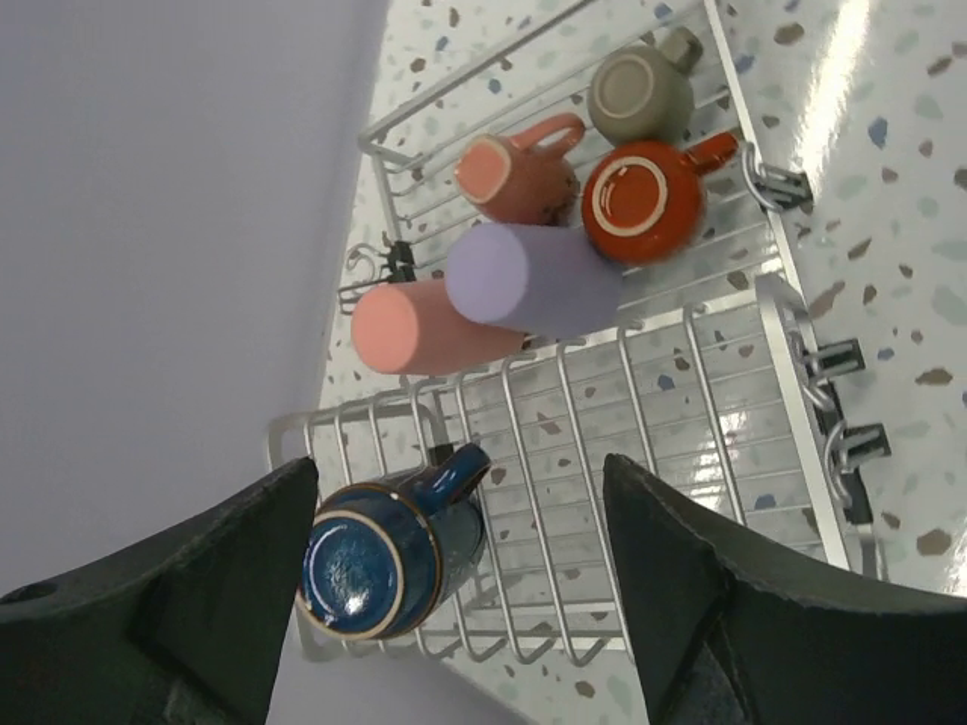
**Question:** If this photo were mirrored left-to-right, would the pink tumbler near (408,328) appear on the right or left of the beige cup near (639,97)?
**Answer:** right

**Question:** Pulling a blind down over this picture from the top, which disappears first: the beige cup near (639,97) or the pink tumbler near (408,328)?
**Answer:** the beige cup

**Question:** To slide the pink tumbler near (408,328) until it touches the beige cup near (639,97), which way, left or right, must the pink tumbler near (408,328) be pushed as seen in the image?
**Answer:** right

